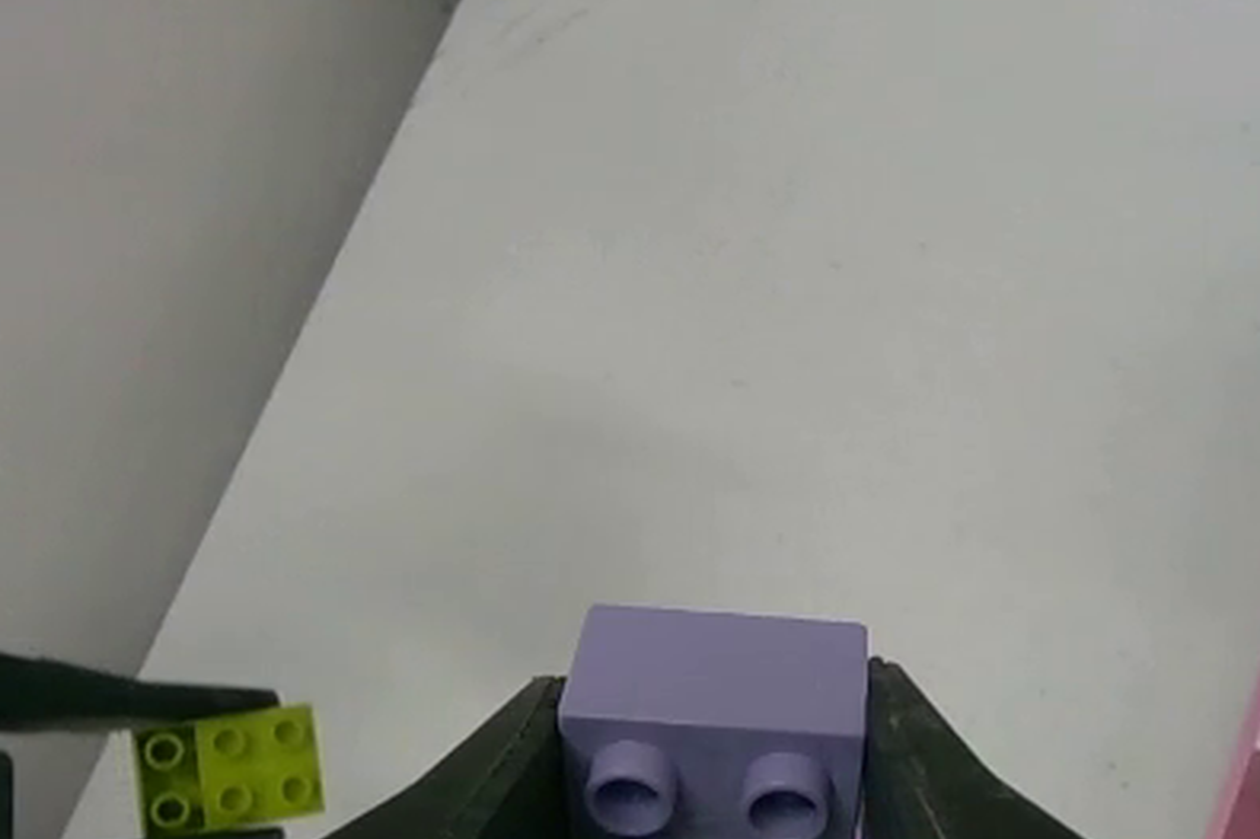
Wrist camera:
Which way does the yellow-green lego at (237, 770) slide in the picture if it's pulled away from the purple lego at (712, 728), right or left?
Left
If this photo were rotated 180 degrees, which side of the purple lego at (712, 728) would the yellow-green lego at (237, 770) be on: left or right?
Right
